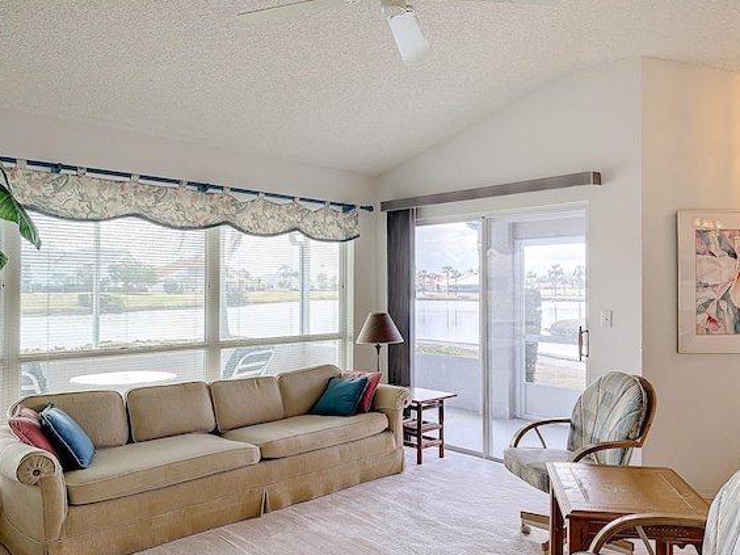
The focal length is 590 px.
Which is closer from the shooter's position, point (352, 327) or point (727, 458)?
point (727, 458)

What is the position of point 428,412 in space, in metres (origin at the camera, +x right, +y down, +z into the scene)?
(0.55, 1.26, 5.47)

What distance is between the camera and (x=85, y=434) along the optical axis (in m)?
3.53

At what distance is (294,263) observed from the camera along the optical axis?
17.9 feet

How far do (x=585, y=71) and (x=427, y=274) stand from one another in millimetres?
2207

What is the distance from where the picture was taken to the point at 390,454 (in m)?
4.59

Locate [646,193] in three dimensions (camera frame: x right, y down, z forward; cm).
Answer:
(190, -58, 401)

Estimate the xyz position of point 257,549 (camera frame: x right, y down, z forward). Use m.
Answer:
(-0.63, 1.53, 3.30)

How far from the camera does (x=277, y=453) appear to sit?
389 cm

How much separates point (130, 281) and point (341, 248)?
6.90 ft

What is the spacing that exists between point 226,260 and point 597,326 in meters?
2.99

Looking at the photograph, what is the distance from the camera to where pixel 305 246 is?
5.52m

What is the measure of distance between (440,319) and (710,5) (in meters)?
3.15

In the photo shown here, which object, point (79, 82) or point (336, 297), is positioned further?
point (336, 297)

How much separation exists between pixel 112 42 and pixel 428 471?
3.69 metres

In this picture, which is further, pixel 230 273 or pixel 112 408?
pixel 230 273

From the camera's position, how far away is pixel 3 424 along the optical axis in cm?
372

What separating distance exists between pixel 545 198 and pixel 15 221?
3.55 meters

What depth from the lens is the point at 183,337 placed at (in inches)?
184

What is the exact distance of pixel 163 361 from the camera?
15.0ft

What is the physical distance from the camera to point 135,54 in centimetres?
350
